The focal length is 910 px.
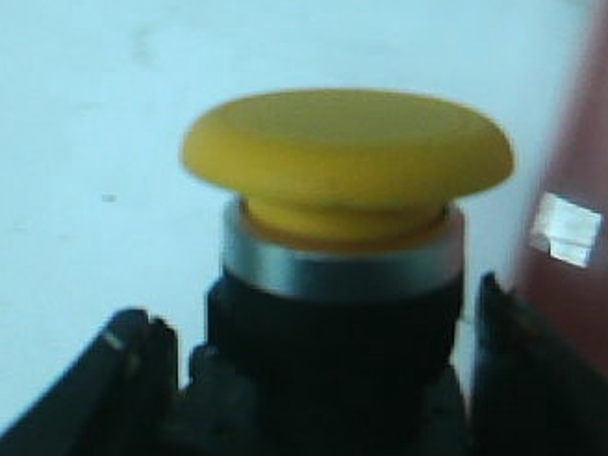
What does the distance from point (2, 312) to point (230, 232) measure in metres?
0.256

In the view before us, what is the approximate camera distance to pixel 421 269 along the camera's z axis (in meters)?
0.104

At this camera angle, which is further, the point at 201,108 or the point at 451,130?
the point at 201,108

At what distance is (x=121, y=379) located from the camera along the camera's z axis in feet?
0.316

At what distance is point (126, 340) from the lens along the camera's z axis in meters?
0.104

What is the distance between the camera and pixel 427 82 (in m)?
0.285

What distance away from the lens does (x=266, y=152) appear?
10.1cm

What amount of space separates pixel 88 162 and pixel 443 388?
25.5 centimetres

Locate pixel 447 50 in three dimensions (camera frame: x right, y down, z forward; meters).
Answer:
(0.045, -0.055, 0.280)

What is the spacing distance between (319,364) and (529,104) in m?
0.198

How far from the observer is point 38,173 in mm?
332

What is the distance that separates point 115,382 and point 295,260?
0.88 inches

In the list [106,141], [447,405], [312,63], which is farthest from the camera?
[106,141]

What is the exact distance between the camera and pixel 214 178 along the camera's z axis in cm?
10.5

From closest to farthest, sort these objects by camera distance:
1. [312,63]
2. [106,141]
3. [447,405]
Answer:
[447,405]
[312,63]
[106,141]

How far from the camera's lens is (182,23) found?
1.021 ft

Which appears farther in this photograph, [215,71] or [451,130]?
[215,71]

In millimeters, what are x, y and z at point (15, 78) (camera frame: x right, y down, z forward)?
(-105, -54, 330)

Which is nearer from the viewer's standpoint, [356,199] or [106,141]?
[356,199]

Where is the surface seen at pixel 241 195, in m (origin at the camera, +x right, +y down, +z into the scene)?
(-0.008, -0.004, 0.112)

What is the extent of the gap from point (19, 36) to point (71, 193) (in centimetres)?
6.1

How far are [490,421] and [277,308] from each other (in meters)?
0.028

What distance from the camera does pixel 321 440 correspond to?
0.104 meters
